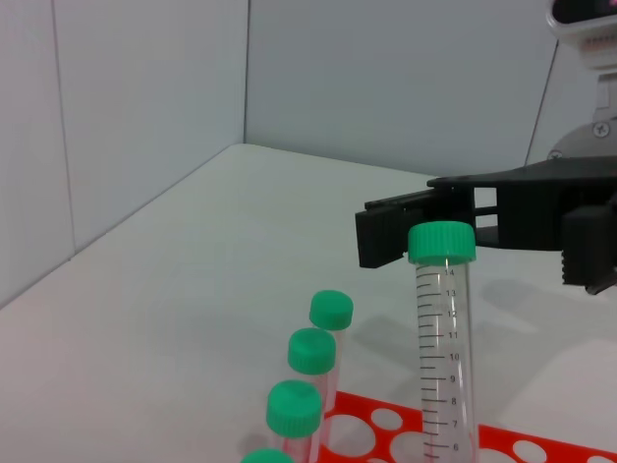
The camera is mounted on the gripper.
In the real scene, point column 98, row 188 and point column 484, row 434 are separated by 0.384 meters, point to point.
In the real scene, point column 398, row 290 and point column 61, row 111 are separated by 0.314 meters, point to point.
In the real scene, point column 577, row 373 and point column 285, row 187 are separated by 0.384 meters, point to point.
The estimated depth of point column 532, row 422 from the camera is 0.402 meters.
